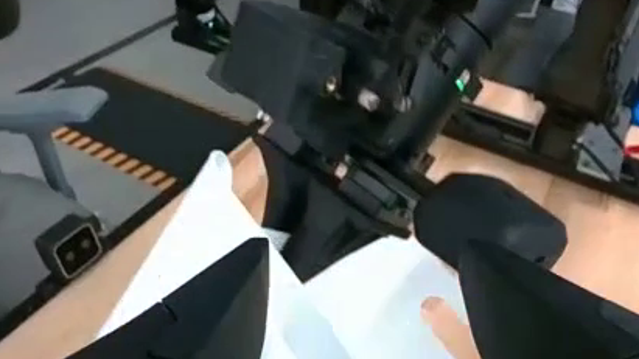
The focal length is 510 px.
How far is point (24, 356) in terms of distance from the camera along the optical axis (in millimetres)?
441

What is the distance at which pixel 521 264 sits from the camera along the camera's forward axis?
0.091 metres

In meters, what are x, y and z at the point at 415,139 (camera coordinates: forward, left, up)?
(0.219, -0.042, 0.017)

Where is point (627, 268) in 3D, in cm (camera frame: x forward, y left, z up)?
(54.6, -33.7, -9.7)

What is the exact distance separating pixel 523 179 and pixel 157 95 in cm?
213.4

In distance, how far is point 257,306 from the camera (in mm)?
91

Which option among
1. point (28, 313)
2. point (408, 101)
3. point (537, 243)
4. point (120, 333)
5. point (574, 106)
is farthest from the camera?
point (574, 106)

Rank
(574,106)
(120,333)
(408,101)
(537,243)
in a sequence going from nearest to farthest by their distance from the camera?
(120,333), (537,243), (408,101), (574,106)

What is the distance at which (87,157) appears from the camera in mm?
2084

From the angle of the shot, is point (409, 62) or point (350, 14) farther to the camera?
point (350, 14)

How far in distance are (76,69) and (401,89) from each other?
2771mm

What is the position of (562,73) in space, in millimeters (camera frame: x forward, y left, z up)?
(560, -270, 118)

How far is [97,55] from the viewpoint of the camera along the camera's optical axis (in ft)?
8.821

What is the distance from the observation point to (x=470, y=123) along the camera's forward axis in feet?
2.341

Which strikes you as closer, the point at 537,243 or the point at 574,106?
the point at 537,243

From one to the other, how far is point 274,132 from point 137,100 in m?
2.369

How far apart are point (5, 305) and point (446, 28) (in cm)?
74.9

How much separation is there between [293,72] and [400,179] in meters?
0.071

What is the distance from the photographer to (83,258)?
49.8 cm

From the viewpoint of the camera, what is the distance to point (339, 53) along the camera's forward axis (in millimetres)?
166

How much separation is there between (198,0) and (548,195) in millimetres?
603

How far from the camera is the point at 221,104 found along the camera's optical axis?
2422 millimetres

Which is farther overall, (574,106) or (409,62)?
(574,106)
